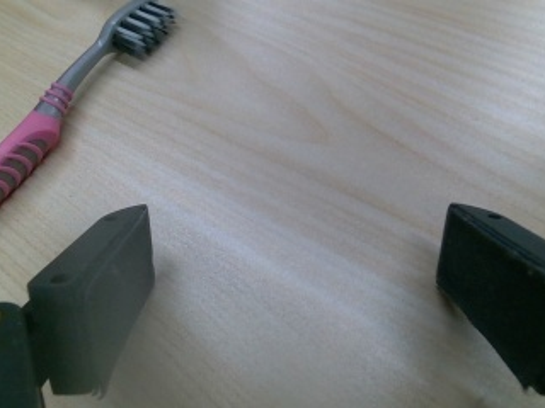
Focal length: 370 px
Where along the depth axis is the toothbrush seen at (21, 153), counting from the camera? No need to be exact. Tell me briefly.
Maybe 4in.
depth from camera for point (237, 199)
No need to be exact. Tell me briefly.
I'd estimate 5in.
Looking at this photo, what's the depth of point (443, 215)? No need to be exact. Tell me briefly.
4in.
Tell me the distance from the viewpoint to point (300, 281). No need to be exact. Tell me briefly.
Its depth is about 4in.
Looking at this photo, what's the depth of point (138, 259)? No need to be exact. Tell me briefly.
It's 3in away.
